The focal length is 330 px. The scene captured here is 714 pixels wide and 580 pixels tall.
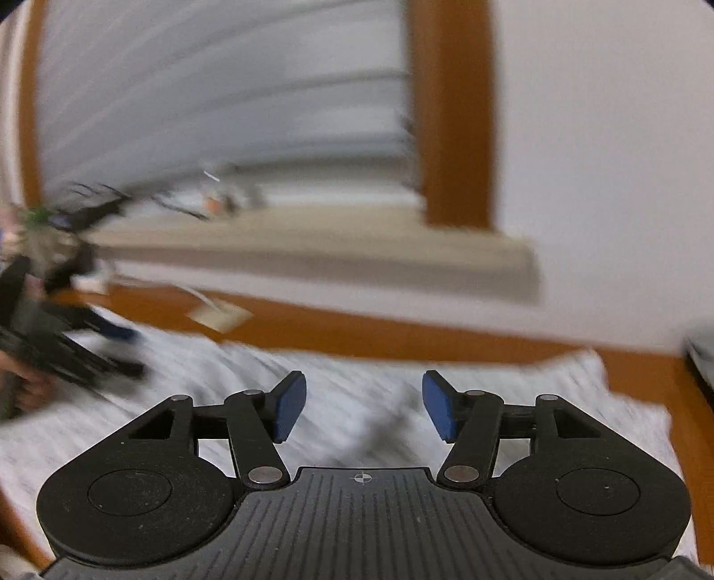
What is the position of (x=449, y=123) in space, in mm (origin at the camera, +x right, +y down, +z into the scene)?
(77, -167, 272)

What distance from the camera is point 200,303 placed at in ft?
1.523

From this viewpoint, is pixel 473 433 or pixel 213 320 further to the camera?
pixel 213 320

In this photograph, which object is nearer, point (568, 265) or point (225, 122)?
point (568, 265)

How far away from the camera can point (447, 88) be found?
256mm

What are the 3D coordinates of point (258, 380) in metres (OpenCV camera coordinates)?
(-0.097, 0.069, 0.291)

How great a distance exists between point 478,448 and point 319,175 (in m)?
0.454

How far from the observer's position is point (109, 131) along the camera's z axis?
54.1 centimetres

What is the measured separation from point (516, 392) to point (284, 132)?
1.393ft

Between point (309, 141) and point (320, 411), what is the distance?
342 mm

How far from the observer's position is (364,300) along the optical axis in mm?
406

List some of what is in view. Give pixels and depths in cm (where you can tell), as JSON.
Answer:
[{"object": "window sill", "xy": [313, 241]}, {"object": "patterned garment", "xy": [357, 402], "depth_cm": 26.4}]

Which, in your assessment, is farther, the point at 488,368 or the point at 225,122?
the point at 225,122

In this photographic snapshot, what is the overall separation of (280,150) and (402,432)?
397mm

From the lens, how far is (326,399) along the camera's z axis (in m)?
0.269

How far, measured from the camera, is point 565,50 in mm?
199

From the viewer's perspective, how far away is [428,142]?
0.945 ft

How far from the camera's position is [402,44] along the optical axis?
0.314m
